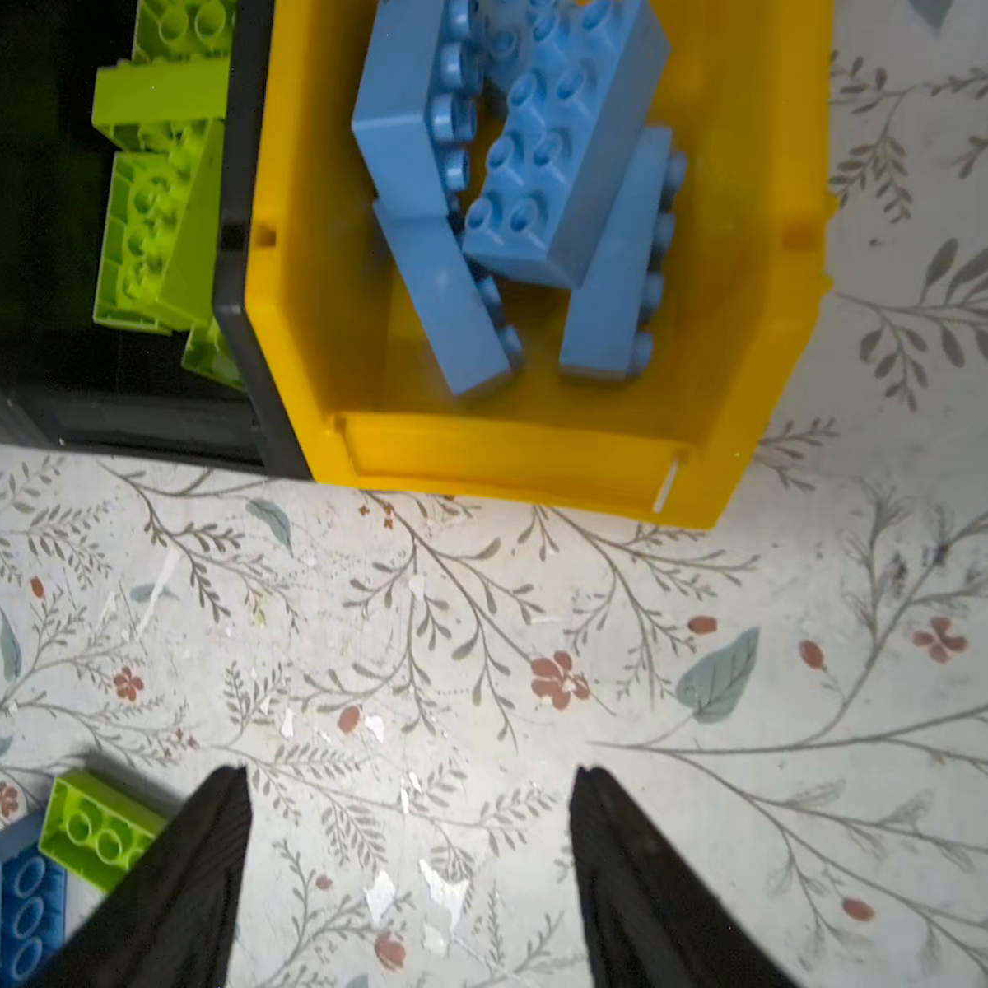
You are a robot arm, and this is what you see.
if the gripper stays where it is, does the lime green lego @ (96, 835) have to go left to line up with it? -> No.
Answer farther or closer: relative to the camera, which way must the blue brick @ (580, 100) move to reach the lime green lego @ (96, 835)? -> Farther.
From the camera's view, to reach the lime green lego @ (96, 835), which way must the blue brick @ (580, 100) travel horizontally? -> Left.
